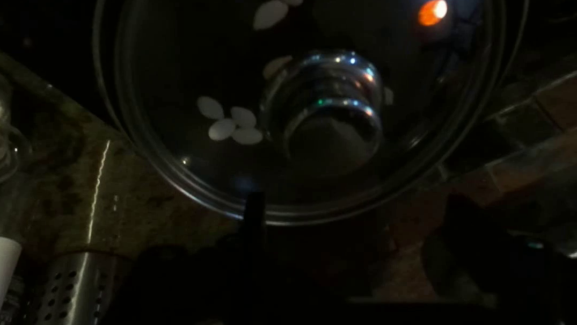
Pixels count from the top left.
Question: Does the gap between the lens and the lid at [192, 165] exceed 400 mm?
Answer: no

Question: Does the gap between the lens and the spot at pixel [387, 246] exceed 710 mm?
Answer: no

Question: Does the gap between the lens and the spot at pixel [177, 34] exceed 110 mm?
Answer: yes

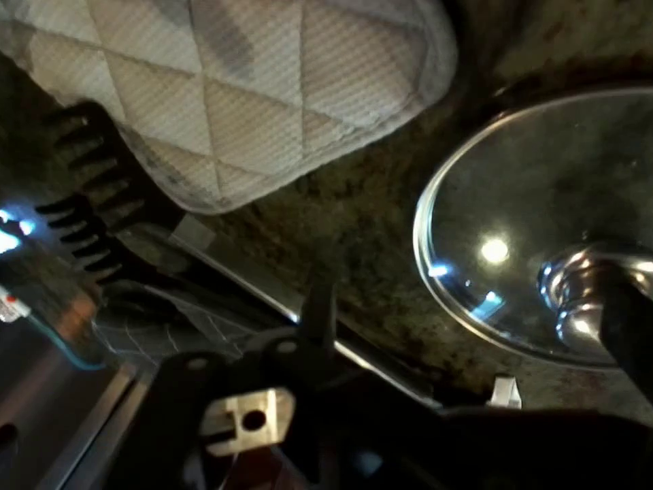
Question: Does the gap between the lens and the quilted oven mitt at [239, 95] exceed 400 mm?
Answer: no

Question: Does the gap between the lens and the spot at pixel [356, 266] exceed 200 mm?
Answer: yes

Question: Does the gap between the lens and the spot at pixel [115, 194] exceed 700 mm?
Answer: no

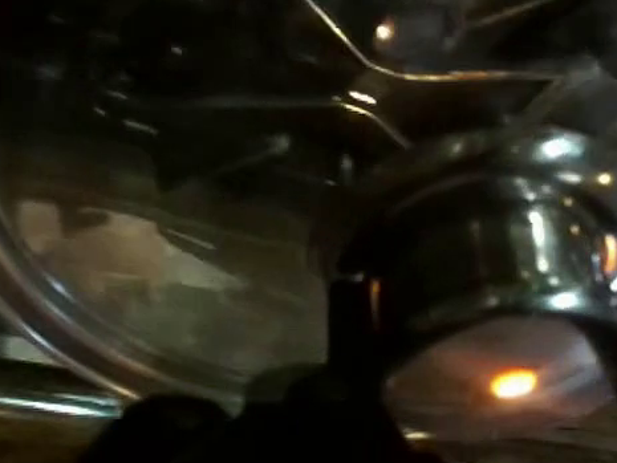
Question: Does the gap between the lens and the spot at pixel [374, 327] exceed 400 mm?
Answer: no

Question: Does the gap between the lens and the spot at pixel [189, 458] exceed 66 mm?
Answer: yes

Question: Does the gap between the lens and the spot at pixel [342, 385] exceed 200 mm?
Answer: no

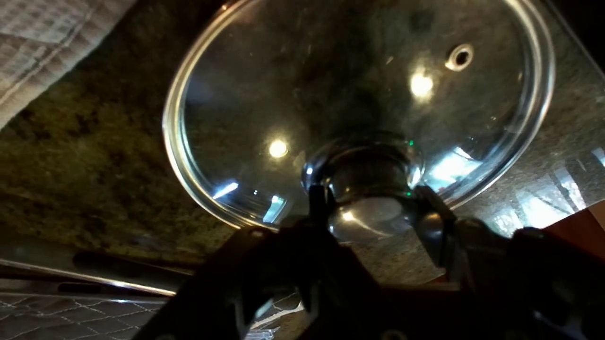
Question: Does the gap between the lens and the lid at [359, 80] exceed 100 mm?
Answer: yes

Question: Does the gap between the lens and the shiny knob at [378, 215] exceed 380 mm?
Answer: no

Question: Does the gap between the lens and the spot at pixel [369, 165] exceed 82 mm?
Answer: yes

